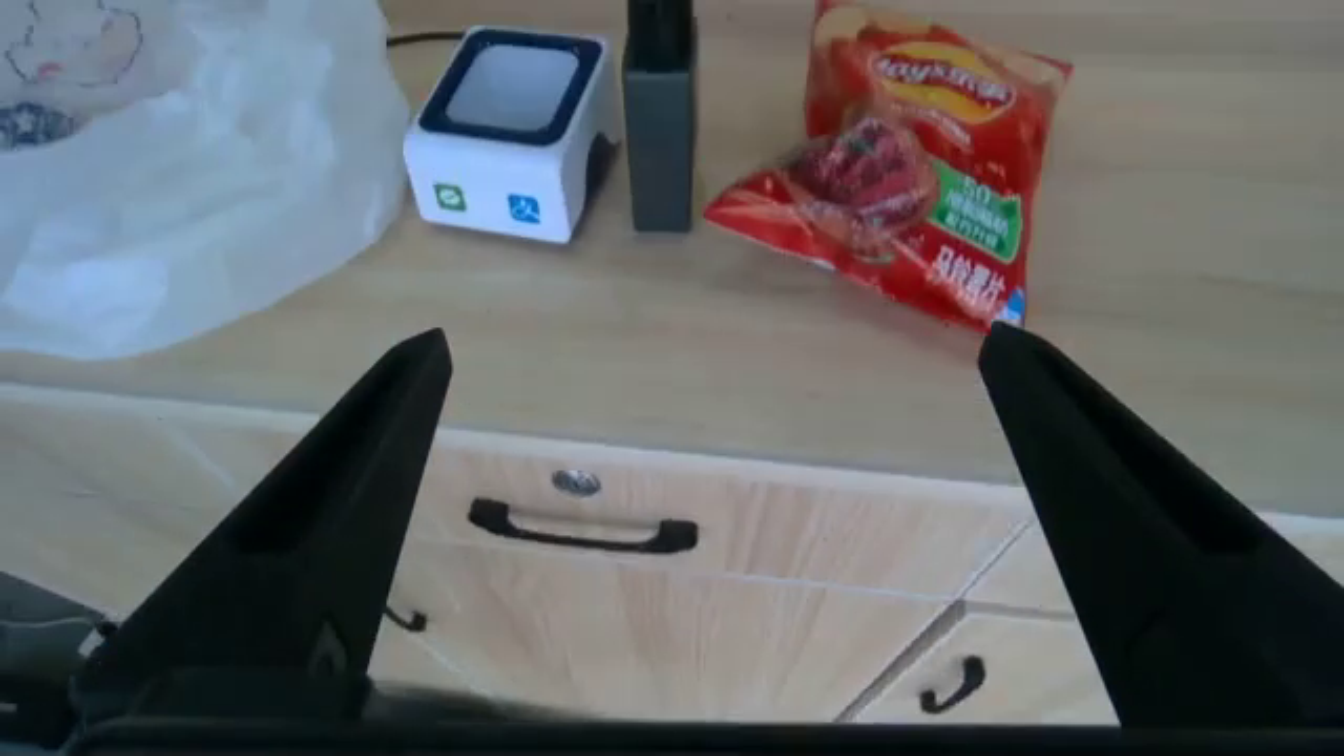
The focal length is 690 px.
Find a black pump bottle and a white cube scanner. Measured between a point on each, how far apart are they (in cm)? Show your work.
Black pump bottle: at (660, 127), depth ≈ 35.3 cm
White cube scanner: at (511, 137), depth ≈ 37.4 cm
Offset in the image plane ≈ 8.1 cm
Depth offset = 37.4 - 35.3 = 2.1 cm
Straight-line distance = √(offset in the image plane² + depth offset²) = √(8.1² + 2.1²) = 8.4 cm
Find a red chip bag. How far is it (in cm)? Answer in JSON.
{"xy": [904, 179], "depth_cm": 36.3}
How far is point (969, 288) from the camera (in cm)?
37.0
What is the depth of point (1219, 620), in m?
0.071
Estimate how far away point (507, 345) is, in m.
0.371
